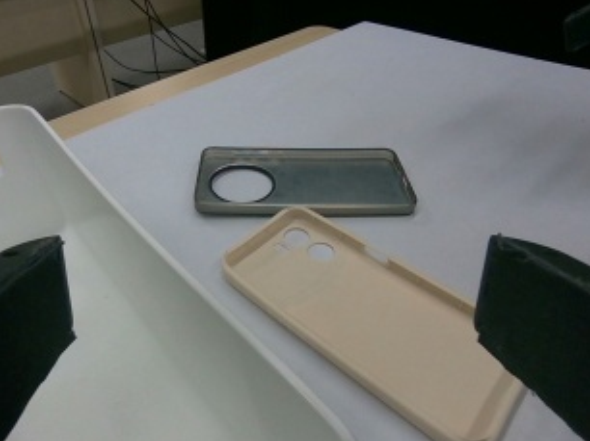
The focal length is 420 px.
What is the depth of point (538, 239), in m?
0.285
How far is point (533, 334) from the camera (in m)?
0.074
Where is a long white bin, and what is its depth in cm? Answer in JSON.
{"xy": [105, 289], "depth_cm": 26.2}
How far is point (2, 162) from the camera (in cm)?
26.7
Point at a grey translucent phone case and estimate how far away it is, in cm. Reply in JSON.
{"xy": [303, 181], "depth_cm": 33.9}
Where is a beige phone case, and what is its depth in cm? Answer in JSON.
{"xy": [375, 314], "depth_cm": 24.2}
